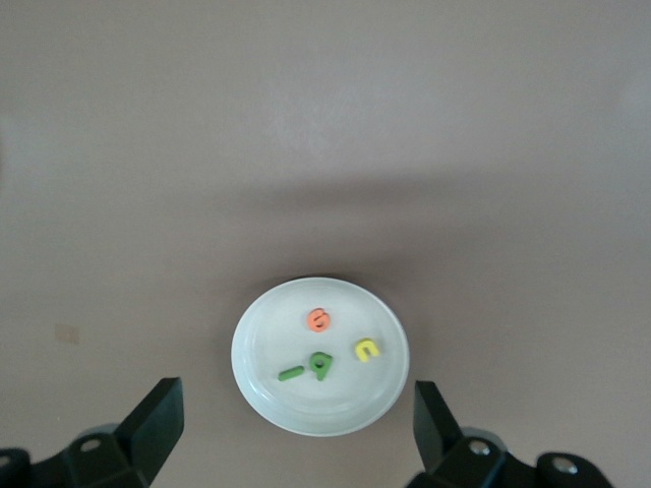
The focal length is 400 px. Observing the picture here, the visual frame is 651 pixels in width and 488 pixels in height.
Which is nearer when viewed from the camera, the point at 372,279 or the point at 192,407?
the point at 372,279

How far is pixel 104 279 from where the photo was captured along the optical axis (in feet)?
1.510

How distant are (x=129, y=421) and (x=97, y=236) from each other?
39.5 centimetres

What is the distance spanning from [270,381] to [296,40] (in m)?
0.380

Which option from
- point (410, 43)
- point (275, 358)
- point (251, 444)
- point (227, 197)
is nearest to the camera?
point (410, 43)

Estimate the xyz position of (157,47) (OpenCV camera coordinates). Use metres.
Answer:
(-0.176, -0.204, 0.401)

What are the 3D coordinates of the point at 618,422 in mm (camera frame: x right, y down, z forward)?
(353, 215, 473)

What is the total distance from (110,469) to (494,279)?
421 mm

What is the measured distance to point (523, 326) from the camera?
452mm

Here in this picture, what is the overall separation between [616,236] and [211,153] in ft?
1.473

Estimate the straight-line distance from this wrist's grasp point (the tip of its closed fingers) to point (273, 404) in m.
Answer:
0.338

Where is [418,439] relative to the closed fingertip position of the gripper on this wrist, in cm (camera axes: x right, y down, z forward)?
(4.3, 1.0, -2.4)

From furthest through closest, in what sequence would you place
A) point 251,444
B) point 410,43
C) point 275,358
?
point 251,444 > point 275,358 > point 410,43

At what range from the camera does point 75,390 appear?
0.497 meters

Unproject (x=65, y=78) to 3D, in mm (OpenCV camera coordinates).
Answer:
(-277, -177, 412)

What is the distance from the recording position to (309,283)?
43.4 cm

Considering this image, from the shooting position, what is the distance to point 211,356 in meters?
0.477

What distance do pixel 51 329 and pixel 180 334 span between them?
162 mm

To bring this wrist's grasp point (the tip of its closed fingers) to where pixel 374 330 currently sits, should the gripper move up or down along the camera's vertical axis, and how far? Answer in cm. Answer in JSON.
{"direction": "down", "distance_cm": 3.9}

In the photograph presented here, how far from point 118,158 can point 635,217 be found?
1.848 feet

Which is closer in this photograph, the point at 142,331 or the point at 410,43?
the point at 410,43

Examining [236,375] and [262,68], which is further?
[236,375]

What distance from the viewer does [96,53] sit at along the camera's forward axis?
0.405 meters

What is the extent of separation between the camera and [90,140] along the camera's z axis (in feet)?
1.395

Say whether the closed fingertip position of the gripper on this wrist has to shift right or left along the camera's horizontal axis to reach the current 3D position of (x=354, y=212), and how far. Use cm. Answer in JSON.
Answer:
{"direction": "right", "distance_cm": 4.0}

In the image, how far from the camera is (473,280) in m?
0.442

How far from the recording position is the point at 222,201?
43.4 centimetres
